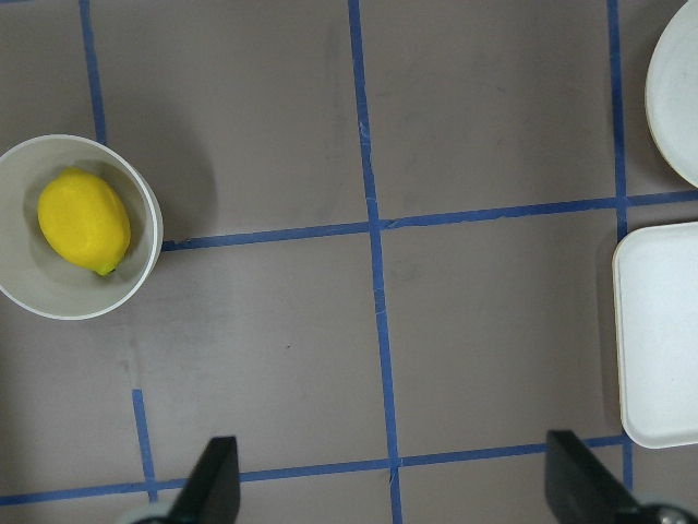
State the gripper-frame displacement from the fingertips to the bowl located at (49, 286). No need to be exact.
28 centimetres to the left, 0 centimetres up and 29 centimetres forward to reach the bowl located at (49, 286).
